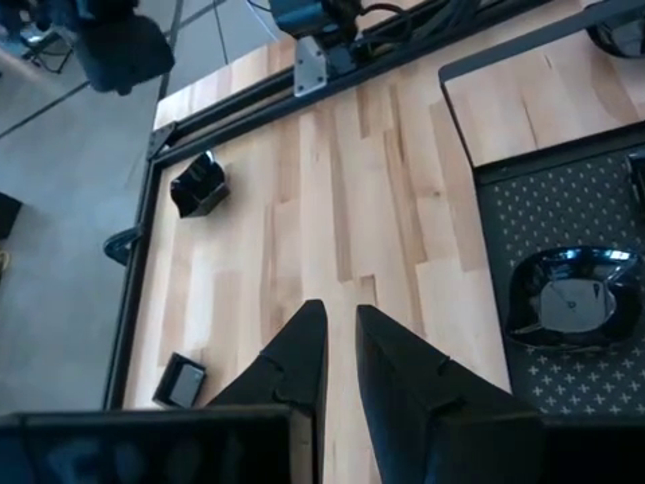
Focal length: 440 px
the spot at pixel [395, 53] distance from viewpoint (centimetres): 56.0
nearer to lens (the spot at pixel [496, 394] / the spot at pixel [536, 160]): spot at pixel [496, 394]
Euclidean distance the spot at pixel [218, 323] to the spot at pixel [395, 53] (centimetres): 41.0
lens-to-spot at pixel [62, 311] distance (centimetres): 219.0
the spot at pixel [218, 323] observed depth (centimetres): 53.6
